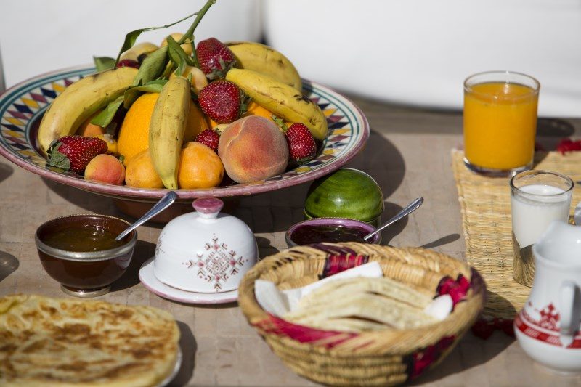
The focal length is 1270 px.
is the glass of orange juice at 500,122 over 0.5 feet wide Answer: nope
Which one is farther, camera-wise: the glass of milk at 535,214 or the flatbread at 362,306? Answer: The glass of milk is further.
